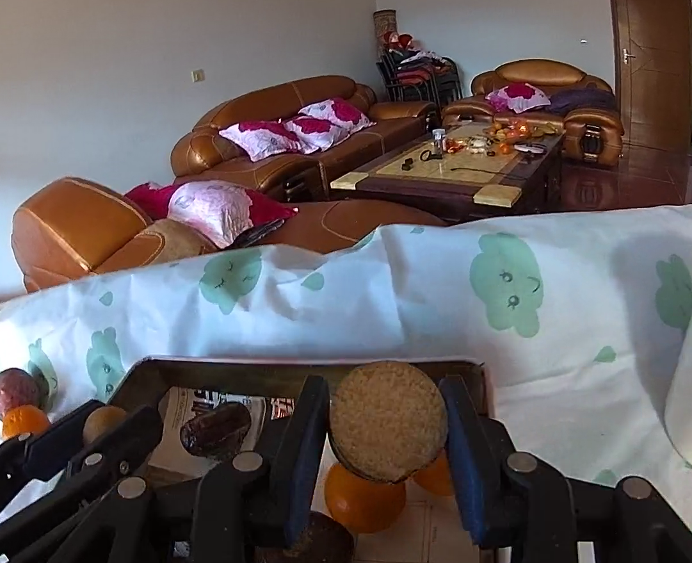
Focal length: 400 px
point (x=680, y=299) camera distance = 18 centimeters
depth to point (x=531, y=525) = 5 centimeters
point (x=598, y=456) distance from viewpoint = 15 centimeters
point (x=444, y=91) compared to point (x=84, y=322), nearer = point (x=84, y=322)
